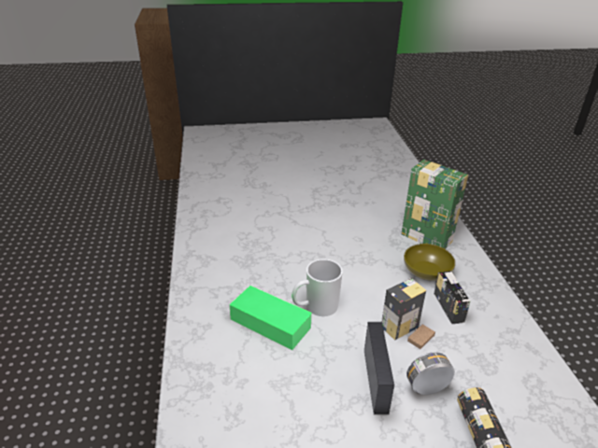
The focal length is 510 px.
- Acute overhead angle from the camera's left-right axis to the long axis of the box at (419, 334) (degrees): 46°
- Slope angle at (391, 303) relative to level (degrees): 90°
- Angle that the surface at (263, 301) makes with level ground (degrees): 0°
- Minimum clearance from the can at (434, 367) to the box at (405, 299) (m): 0.109m
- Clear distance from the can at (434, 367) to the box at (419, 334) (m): 0.073m
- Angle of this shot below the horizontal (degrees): 34°
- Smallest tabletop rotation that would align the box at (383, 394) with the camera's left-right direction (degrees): 89°
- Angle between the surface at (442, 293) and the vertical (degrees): 0°
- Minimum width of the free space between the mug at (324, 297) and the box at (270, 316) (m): 0.011m
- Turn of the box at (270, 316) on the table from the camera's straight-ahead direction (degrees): 58°
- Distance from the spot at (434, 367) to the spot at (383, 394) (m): 0.106m
